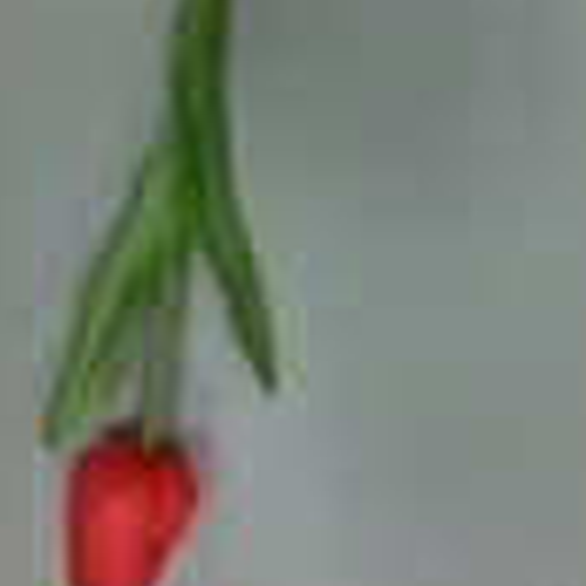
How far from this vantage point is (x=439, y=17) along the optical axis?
0.227m

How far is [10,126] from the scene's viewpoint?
246 mm

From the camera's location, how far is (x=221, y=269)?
0.816 ft

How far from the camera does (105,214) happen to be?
253mm

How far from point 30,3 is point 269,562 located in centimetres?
16.5

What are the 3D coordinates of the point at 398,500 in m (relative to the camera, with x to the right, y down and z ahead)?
(0.030, 0.058, 0.287)

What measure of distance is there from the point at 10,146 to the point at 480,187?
0.110m

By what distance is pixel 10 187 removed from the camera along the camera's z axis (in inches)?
9.95

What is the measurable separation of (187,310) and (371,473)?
6.9 cm

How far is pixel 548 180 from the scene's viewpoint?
240mm

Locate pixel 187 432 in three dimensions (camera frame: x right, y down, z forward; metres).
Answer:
(-0.029, 0.038, 0.284)

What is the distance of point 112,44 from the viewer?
235 millimetres

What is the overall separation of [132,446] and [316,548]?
0.065 meters

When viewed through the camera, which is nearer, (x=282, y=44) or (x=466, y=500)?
(x=282, y=44)

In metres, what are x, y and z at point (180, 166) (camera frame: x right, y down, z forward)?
(-0.025, -0.028, 0.233)

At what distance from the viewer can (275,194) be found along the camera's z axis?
0.816 ft

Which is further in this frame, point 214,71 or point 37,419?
point 37,419

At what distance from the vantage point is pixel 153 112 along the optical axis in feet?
0.790

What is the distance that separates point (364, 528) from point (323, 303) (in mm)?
73

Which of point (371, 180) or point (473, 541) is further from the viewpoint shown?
point (473, 541)
